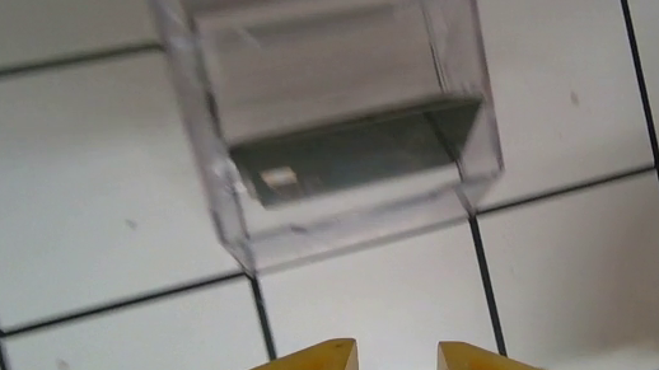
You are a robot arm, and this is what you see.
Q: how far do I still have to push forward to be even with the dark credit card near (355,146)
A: Roughly 97 mm.
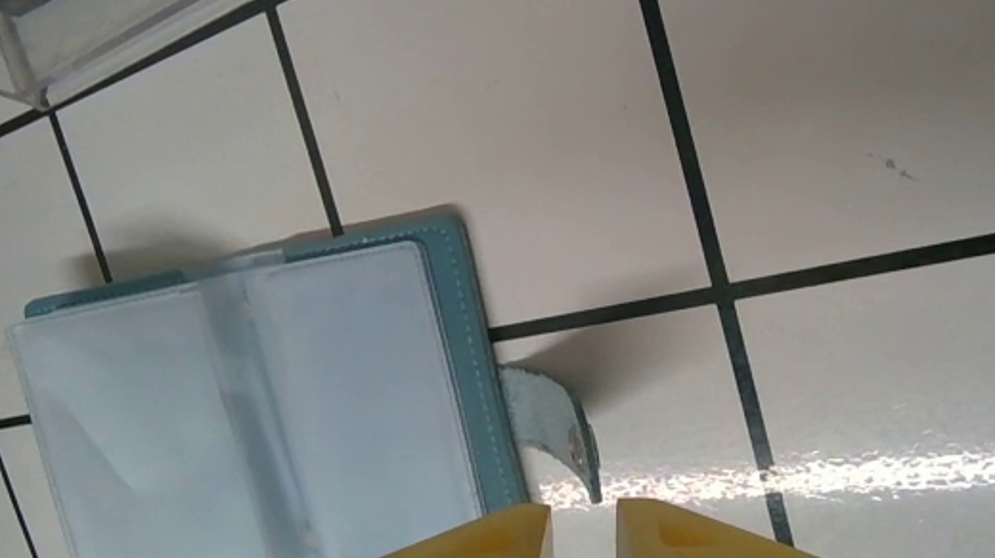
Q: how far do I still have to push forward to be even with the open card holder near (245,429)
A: Roughly 111 mm.
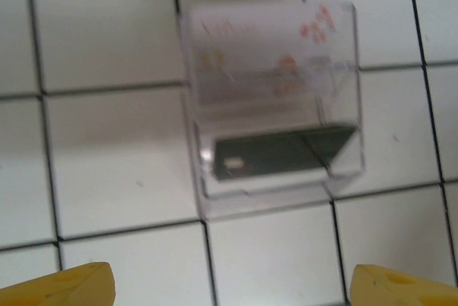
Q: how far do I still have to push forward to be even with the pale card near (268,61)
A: Roughly 120 mm.
